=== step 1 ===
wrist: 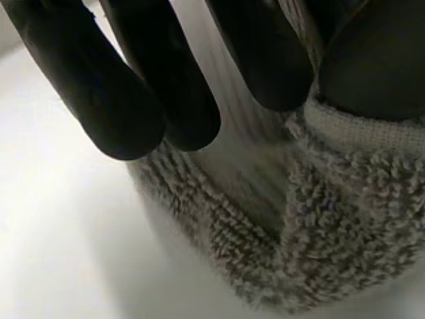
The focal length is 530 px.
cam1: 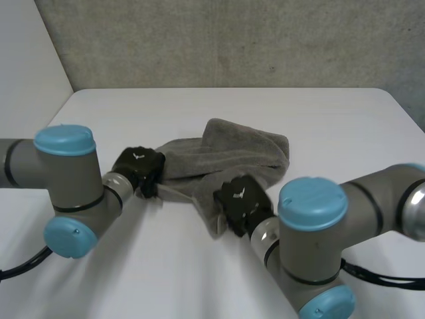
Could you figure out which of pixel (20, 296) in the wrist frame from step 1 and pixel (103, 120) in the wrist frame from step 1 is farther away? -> pixel (20, 296) in the wrist frame from step 1
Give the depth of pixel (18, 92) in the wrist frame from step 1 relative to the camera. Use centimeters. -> 44.7 centimetres
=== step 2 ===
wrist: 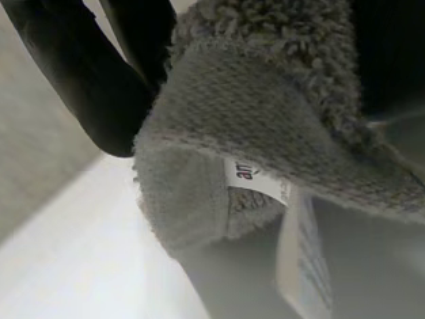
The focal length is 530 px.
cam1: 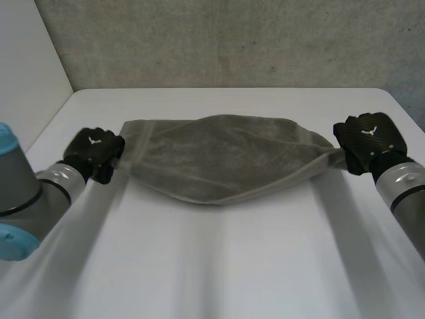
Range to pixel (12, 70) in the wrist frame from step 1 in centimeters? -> 52.2 centimetres
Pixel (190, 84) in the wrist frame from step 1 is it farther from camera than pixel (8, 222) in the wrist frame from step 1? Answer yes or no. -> no
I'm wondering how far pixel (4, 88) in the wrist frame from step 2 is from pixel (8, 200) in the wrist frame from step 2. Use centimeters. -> 12.4 centimetres
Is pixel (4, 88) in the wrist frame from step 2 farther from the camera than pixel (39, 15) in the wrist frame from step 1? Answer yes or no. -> yes
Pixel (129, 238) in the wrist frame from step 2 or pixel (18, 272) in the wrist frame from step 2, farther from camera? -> pixel (18, 272) in the wrist frame from step 2
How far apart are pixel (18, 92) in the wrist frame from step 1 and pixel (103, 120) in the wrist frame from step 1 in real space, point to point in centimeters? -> 35.6 centimetres
